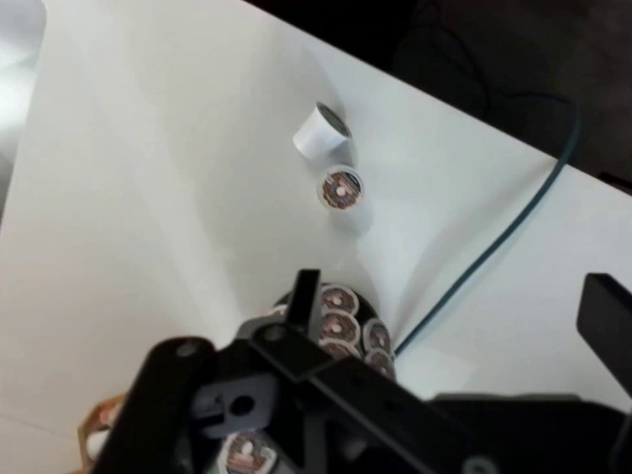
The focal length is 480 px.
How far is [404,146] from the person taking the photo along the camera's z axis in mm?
527

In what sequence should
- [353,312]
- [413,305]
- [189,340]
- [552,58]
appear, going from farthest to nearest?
1. [552,58]
2. [413,305]
3. [353,312]
4. [189,340]

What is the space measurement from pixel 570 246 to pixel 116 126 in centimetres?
53.4

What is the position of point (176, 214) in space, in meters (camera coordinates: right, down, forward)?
(-0.159, -0.026, 0.571)

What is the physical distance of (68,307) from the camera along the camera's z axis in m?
0.625

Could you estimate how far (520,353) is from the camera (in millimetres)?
611

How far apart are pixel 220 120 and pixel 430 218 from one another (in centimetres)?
25.8

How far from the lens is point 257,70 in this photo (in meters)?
0.510

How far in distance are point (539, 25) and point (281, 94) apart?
1161mm

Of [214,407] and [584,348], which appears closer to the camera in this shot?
[214,407]

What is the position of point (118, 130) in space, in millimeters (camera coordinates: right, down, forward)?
(-211, -115, 541)

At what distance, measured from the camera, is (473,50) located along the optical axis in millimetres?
1375

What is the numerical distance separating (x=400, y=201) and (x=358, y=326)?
15.4 cm

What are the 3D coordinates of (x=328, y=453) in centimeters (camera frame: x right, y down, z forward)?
(0.3, 4.5, 10.0)

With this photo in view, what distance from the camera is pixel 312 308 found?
0.132 meters

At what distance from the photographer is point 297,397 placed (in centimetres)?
9.8

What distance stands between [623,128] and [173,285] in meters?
1.437

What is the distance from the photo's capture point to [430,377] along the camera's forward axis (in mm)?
630

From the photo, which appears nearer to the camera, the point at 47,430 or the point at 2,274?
the point at 2,274

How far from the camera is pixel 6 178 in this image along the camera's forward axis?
0.748 meters

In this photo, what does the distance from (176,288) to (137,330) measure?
0.081 meters

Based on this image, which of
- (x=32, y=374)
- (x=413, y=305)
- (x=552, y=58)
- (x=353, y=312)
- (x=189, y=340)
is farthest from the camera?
(x=552, y=58)
